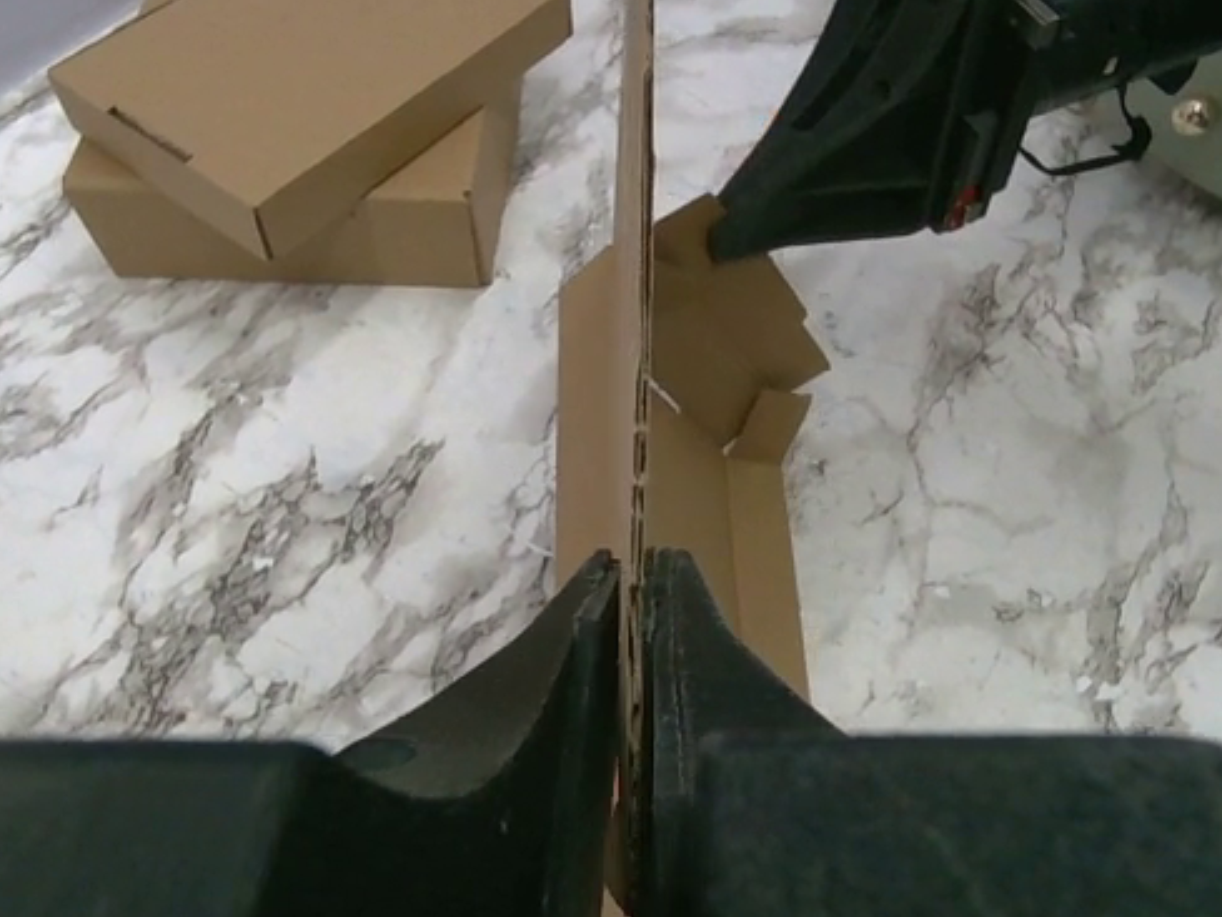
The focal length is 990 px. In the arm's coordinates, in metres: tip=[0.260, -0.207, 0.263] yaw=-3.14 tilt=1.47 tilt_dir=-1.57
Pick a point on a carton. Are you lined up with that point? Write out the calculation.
Carton: at (687, 354)
Going straight down, the gripper lands at: (622, 886)
Offset right in the image ≈ 0.020 m
Offset up in the image ≈ 0.184 m
Image right, in the arm's axes = (cos(yaw), sin(yaw)) = (cos(-3.14), sin(-3.14)) = (-1.000, -0.002)
Image up, in the arm's axes = (-sin(yaw), cos(yaw)) = (0.002, -1.000)
Move = offset right · image right + offset up · image up = 0.020 · (-1.000, -0.002) + 0.184 · (0.002, -1.000) = (-0.020, -0.184) m
Target = tip + move = (0.260, -0.207) + (-0.020, -0.184) = (0.240, -0.391) m
Length of the move = √((-0.020)² + (-0.184)²) = 0.185 m
Lined up (within 0.02 m)? 0.185 ≥ 0.02, so no
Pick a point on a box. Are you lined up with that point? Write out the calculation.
Box: at (264, 96)
Going straight down, the gripper lands at: (622, 886)
Offset right in the image ≈ -0.165 m
Offset up in the image ≈ 0.296 m
Image right, in the arm's axes = (cos(yaw), sin(yaw)) = (cos(-3.14), sin(-3.14)) = (-1.000, -0.002)
Image up, in the arm's axes = (-sin(yaw), cos(yaw)) = (0.002, -1.000)
Move = offset right · image right + offset up · image up = -0.165 · (-1.000, -0.002) + 0.296 · (0.002, -1.000) = (0.166, -0.296) m
Target = tip + move = (0.260, -0.207) + (0.166, -0.296) = (0.426, -0.503) m
Length of the move = √(0.166² + (-0.296)²) = 0.339 m
Lined up (within 0.02 m)? 0.339 ≥ 0.02, so no
